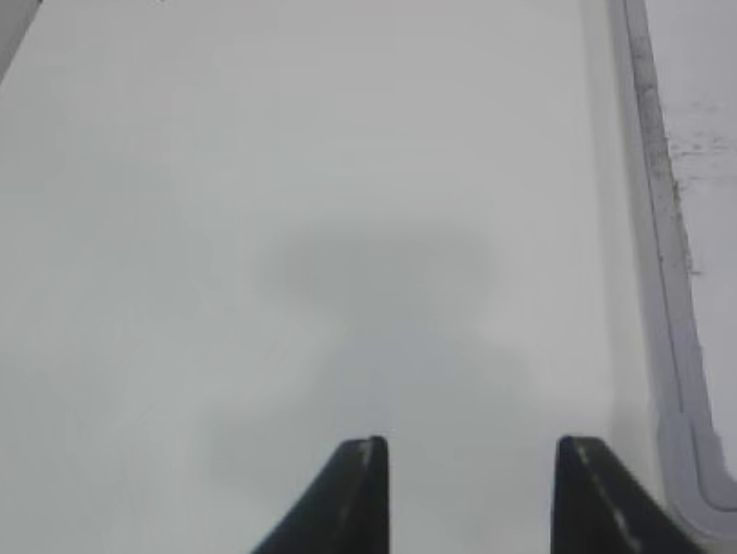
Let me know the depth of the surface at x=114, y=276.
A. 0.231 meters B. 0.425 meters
B. 0.425 meters
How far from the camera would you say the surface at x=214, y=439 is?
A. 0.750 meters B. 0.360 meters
B. 0.360 meters
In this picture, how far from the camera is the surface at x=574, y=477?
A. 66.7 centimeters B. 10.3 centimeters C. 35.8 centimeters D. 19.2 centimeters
B. 10.3 centimeters
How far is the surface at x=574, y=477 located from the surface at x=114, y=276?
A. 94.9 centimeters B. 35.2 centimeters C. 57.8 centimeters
B. 35.2 centimeters
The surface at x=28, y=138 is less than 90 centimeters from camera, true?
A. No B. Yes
B. Yes
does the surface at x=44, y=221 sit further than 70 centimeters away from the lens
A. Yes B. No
B. No
